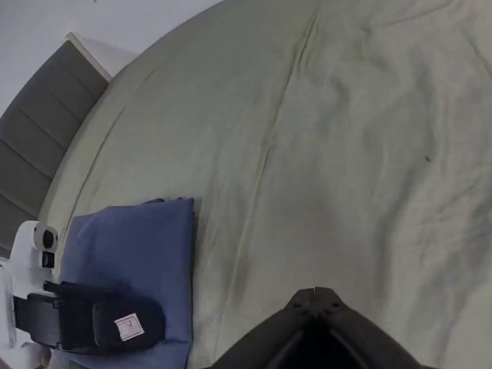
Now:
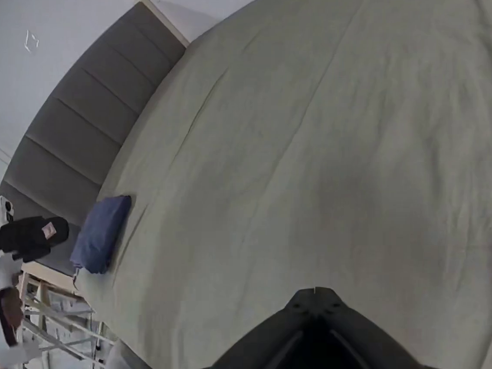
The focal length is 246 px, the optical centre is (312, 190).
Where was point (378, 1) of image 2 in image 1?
[239, 29]
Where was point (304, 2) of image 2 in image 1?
[193, 36]
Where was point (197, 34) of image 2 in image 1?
[118, 69]
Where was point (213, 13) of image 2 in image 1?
[132, 48]
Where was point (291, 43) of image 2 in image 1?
[169, 77]
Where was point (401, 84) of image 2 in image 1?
[218, 100]
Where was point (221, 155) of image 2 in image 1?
[108, 177]
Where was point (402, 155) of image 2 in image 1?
[200, 156]
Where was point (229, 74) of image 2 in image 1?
[126, 108]
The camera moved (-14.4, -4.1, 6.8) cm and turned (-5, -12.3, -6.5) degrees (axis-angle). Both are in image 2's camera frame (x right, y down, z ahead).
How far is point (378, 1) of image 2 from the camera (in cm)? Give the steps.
In image 1: (239, 29)
Lens distortion: too large to triangulate
Depth ≈ 36.6 cm
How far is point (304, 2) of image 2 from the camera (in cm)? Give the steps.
In image 1: (193, 36)
Lens distortion: too large to triangulate
Depth ≈ 51.9 cm
